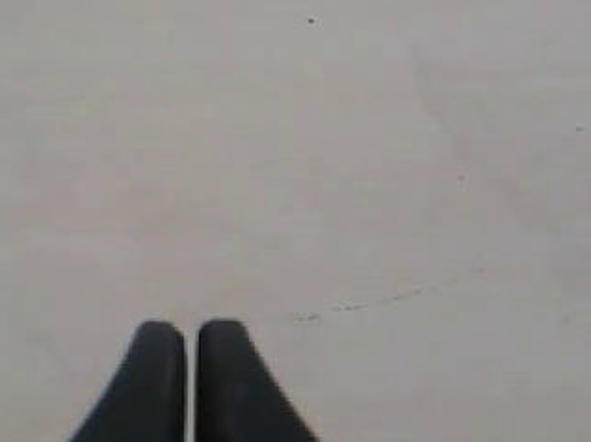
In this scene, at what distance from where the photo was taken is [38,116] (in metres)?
0.448

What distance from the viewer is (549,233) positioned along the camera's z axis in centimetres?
39.5

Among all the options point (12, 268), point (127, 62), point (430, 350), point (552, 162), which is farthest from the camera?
point (127, 62)

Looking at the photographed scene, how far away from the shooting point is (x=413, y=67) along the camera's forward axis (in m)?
0.486

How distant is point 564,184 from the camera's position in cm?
41.8

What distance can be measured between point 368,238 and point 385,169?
0.047 m

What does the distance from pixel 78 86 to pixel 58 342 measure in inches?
6.79

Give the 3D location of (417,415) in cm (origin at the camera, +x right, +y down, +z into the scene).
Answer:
(4.1, 6.5, 32.6)

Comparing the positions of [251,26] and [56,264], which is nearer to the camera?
[56,264]

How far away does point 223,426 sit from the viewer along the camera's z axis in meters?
0.091

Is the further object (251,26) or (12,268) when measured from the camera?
(251,26)

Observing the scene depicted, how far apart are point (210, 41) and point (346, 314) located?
20.8cm

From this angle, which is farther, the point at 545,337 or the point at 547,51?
the point at 547,51

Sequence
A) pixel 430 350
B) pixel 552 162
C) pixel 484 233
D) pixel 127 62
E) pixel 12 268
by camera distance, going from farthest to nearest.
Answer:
pixel 127 62 > pixel 552 162 > pixel 484 233 > pixel 12 268 > pixel 430 350

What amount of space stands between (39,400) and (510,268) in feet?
0.620

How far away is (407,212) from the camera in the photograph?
402mm

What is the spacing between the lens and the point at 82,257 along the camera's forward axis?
37.6 centimetres

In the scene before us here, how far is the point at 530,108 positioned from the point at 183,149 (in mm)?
171

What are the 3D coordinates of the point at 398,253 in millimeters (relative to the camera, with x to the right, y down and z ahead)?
(42, 13, 383)

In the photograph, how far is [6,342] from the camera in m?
0.342

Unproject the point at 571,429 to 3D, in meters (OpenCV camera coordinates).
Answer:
(0.090, 0.068, 0.325)

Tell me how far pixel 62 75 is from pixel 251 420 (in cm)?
41.3

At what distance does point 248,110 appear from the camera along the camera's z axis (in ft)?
1.489
